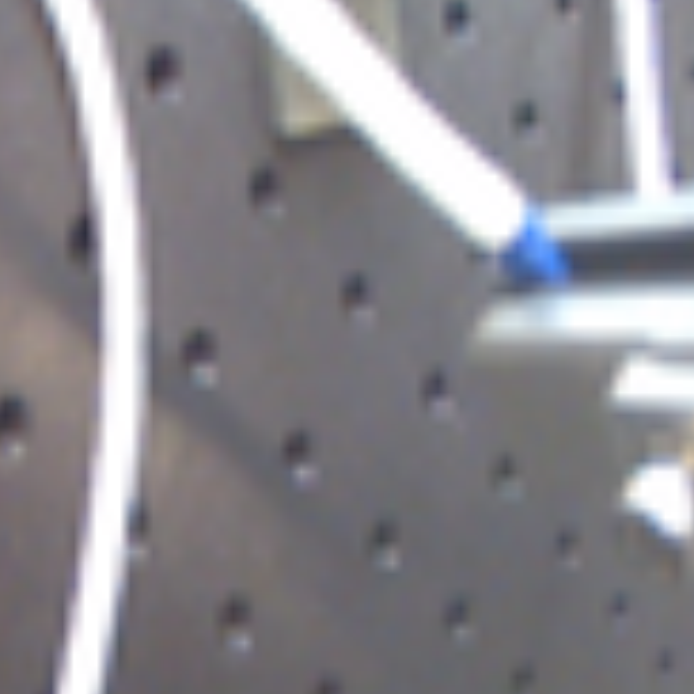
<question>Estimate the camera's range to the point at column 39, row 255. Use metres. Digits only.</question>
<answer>0.172</answer>
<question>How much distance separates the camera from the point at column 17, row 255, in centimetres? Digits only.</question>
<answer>17.0</answer>
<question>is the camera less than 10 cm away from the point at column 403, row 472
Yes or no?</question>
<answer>no</answer>
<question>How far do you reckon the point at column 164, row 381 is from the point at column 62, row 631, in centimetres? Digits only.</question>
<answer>3.4</answer>
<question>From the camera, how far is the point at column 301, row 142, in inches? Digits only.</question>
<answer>8.1</answer>
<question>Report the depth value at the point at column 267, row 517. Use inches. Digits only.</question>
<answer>7.9</answer>
